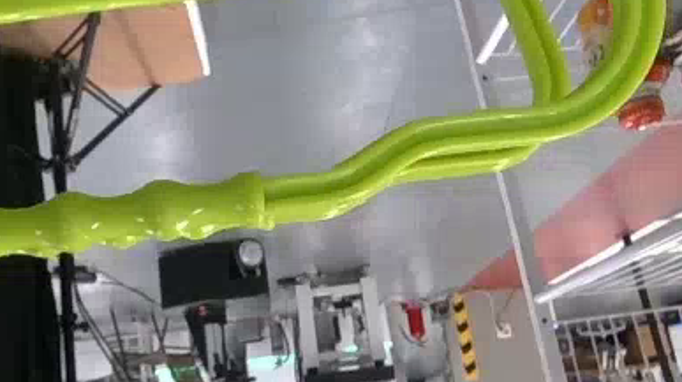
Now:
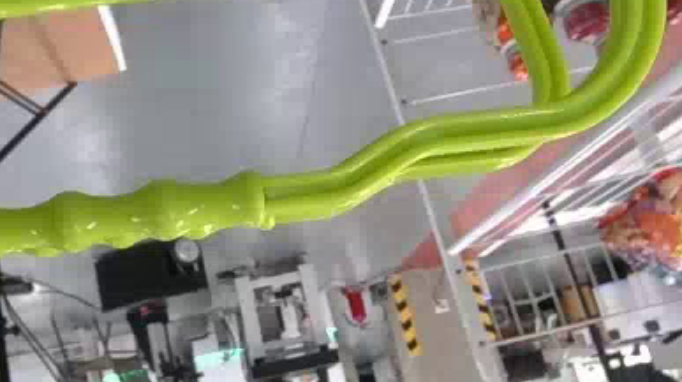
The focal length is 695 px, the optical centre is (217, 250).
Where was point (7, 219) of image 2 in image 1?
moved
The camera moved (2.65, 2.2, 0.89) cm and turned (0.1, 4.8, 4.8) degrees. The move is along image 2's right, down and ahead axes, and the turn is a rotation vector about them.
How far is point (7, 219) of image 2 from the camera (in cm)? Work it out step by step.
Same point in image 1: it moved, so can't triangulate
Depth by eye: about 16.0 cm
